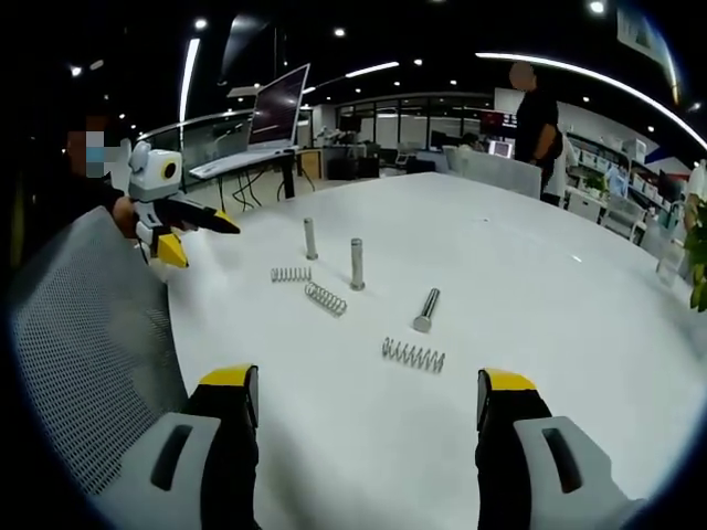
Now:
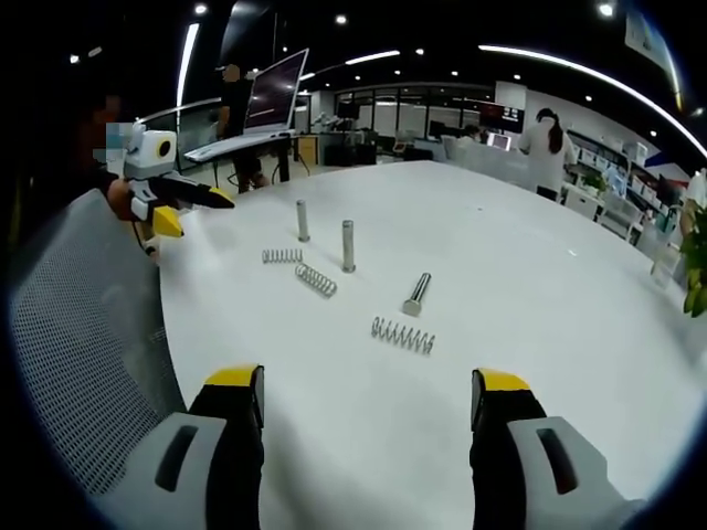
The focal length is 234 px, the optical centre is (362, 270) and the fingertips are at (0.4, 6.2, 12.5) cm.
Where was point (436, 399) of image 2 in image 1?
[446, 414]
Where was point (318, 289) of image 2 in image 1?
[328, 308]
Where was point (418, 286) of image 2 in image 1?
[428, 302]
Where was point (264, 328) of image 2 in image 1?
[274, 347]
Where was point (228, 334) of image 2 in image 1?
[238, 354]
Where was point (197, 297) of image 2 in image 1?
[205, 318]
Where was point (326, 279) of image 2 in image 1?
[336, 298]
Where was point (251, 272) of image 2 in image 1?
[260, 291]
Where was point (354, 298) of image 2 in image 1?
[363, 316]
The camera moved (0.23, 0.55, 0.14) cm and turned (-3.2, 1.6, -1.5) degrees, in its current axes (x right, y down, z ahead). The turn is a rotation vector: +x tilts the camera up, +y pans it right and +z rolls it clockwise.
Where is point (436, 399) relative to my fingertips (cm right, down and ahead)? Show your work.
Match in image 1: (446, 414)
Lens distortion: too large to triangulate
Estimated depth ≈ 14.1 cm
Right of the camera ≈ 5.3 cm
Down from the camera ≈ 9.1 cm
Offset = (right, down, depth) - fingertips = (5.3, 9.1, 14.1) - (0.4, 6.2, 12.5) = (4.9, 2.9, 1.6) cm
If I closed now, would that point be between the fingertips? no
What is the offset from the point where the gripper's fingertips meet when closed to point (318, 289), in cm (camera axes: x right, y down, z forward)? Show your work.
Match in image 1: (328, 308)
Lens distortion: small
With the camera's turn undone = (328, 308) rotated by (3.2, -1.6, 1.5) degrees = (321, 294)
Shift in y = 294 - 289 = 5 px, too small to triangulate
Estimated depth ≈ 23.9 cm
Right of the camera = (x - centre x) × depth / focal length = (318 - 362) × 23.9 / 234 = -4.5 cm
Down from the camera = (y - centre y) × depth / focal length = (289 - 270) × 23.9 / 234 = 1.9 cm
Offset = (right, down, depth) - fingertips = (-4.5, 1.9, 23.9) - (0.4, 6.2, 12.5) = (-4.9, -4.3, 11.4) cm
If I closed now, would that point be between the fingertips? no
